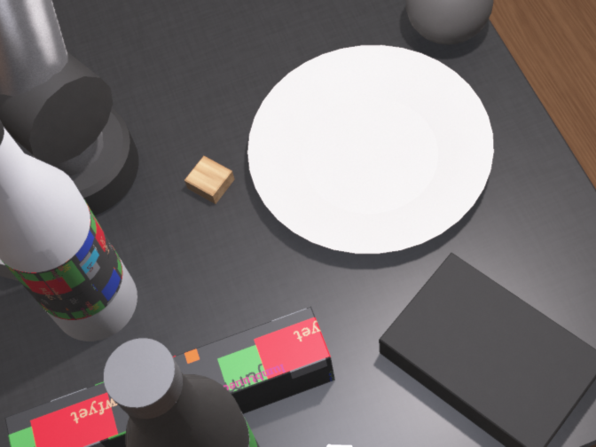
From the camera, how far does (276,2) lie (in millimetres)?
776

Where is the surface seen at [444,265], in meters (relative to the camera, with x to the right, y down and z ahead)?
(0.097, 0.028, 0.622)

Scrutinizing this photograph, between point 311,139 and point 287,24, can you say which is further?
point 287,24

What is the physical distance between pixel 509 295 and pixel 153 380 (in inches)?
11.61

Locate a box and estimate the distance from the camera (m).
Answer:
(230,361), 0.586 m

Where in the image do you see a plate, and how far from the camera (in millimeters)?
(371, 149), 697 millimeters

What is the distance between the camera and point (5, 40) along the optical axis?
55.1 cm

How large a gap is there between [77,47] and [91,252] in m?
0.267

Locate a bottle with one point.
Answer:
(37,223)

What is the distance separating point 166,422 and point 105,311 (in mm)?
224

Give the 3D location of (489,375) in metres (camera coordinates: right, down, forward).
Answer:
(0.119, 0.095, 0.585)

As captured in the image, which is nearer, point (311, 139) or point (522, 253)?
point (522, 253)

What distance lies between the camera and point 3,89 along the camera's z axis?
590 millimetres

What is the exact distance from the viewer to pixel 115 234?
0.688 metres

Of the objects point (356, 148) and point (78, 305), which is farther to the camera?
point (356, 148)

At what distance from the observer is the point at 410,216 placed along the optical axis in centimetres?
66.1

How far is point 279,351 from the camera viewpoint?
1.921 feet

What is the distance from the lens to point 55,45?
57.9 cm

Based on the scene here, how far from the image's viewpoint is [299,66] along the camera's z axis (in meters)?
0.720

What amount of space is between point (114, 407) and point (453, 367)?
0.695 ft
